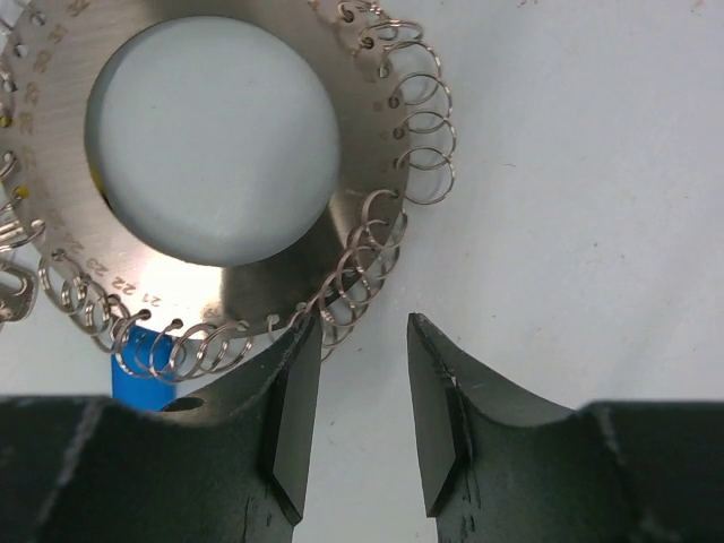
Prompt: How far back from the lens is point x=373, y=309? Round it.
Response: About 18 centimetres.

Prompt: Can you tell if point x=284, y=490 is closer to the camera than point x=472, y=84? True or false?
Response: True.

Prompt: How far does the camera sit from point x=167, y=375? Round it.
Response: About 17 centimetres.

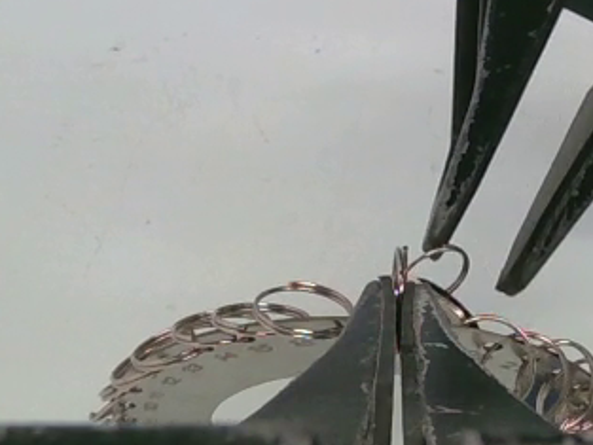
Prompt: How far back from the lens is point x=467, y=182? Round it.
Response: About 17 centimetres.

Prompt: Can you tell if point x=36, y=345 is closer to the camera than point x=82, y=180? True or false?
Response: True.

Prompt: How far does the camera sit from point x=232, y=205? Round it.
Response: About 56 centimetres.

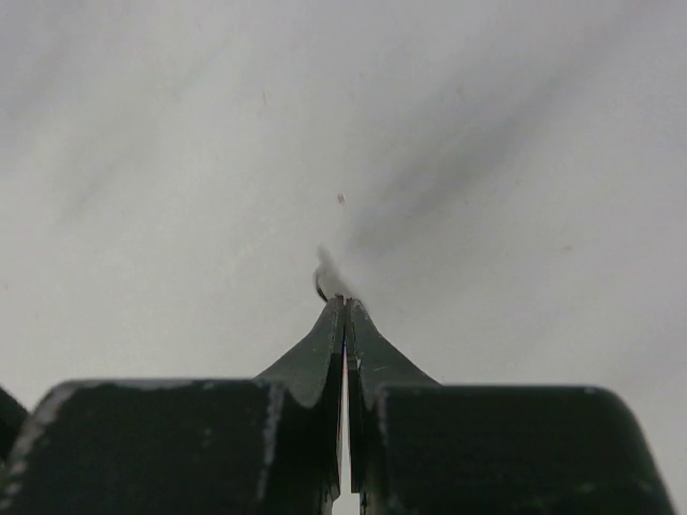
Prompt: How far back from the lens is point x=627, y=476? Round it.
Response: About 3 centimetres.

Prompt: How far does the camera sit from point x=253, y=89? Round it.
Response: About 23 centimetres.

